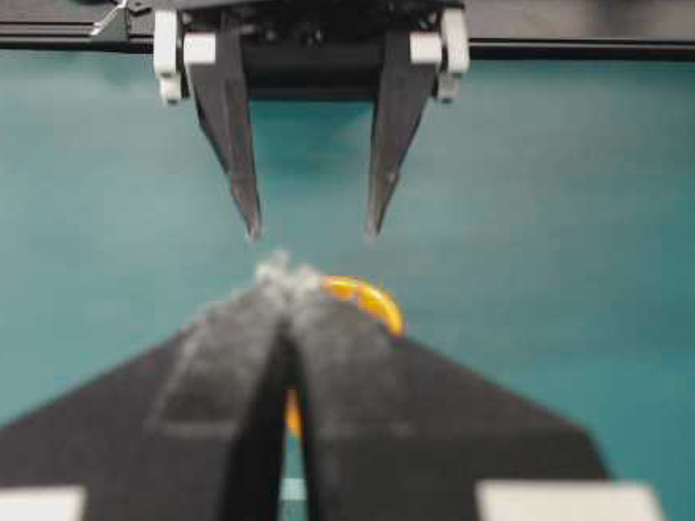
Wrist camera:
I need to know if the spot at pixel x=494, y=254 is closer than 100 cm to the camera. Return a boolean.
True
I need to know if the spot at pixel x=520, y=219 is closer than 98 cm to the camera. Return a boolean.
True
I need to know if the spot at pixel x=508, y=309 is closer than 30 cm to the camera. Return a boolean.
False
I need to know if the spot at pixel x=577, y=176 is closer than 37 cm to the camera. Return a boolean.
False
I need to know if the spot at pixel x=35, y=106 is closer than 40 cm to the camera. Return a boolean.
False
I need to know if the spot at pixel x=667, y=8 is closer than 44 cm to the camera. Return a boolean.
False
